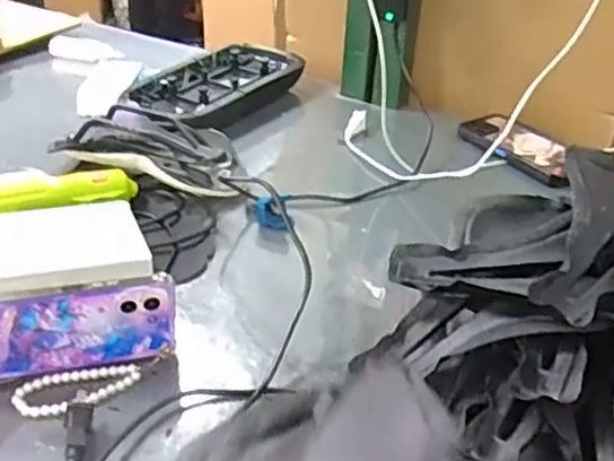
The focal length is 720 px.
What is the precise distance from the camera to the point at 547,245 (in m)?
0.574

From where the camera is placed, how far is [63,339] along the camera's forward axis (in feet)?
1.795

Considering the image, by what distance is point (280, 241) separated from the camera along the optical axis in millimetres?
757

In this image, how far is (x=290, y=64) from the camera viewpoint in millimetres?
1060

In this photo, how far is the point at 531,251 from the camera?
57.8 cm

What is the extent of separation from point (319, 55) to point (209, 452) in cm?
88.1

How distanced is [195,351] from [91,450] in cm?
12.0

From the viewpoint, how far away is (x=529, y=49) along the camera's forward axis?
37.85 inches

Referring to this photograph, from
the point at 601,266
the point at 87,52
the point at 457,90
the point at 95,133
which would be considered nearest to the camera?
the point at 601,266

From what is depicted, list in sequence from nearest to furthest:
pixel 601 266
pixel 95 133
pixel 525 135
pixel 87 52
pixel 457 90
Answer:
pixel 601 266 < pixel 95 133 < pixel 525 135 < pixel 457 90 < pixel 87 52

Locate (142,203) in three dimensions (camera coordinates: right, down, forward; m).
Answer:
(-0.181, -0.029, 0.777)

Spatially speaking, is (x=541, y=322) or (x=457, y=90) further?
(x=457, y=90)

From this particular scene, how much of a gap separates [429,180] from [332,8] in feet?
1.223

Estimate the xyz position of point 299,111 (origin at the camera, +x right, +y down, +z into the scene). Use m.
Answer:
(-0.011, -0.173, 1.039)

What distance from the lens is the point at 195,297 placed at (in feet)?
2.127

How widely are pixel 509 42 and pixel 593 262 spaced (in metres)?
0.529

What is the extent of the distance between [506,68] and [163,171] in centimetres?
50.0

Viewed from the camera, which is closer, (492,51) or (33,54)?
(492,51)

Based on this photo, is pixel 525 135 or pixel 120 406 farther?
pixel 525 135

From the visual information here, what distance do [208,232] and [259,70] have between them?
41.5cm

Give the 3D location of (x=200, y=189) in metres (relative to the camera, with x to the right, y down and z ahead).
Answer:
(-0.116, -0.045, 0.771)

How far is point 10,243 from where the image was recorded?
557 millimetres

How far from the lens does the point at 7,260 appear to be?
532mm
